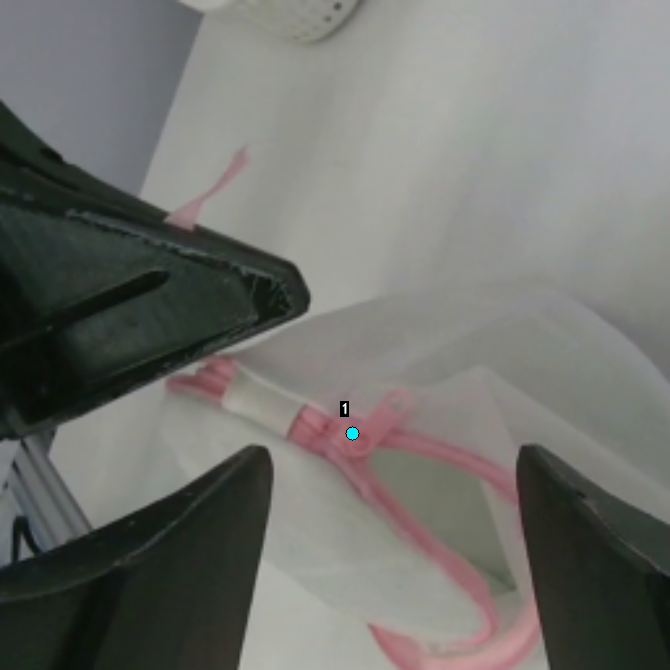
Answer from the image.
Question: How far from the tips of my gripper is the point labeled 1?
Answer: 1.7 centimetres

